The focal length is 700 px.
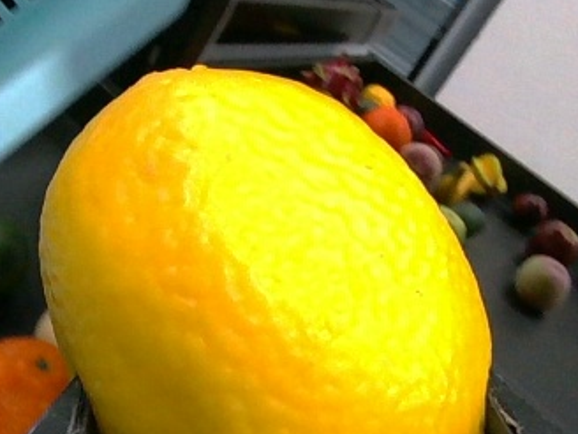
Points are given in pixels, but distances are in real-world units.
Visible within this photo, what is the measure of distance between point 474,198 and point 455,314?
4.279 feet

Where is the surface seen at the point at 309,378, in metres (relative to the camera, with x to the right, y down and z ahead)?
(0.002, 0.018, 0.077)

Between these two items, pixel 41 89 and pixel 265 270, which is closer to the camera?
pixel 265 270

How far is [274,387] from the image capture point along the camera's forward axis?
3.01 inches

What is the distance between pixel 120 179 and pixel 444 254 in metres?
0.04

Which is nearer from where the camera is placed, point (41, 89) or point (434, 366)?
point (434, 366)

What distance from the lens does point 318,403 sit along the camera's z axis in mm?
77

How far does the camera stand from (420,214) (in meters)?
0.09

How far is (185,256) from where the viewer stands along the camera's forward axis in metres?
0.08

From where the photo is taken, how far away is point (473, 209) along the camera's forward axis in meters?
1.16

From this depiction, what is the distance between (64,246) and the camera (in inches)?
3.42

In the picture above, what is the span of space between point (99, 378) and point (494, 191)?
4.385 feet

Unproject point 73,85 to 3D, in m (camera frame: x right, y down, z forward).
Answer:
(-0.080, -0.049, 0.257)

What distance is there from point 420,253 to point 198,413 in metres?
0.03

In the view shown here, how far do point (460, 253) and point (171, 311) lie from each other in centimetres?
4.3

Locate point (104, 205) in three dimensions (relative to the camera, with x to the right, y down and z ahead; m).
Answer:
(-0.022, -0.001, 0.083)

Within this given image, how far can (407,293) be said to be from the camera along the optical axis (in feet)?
0.28

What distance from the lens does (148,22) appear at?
0.957 ft

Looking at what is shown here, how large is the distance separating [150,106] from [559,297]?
43.53 inches

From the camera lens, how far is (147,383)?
0.08 m
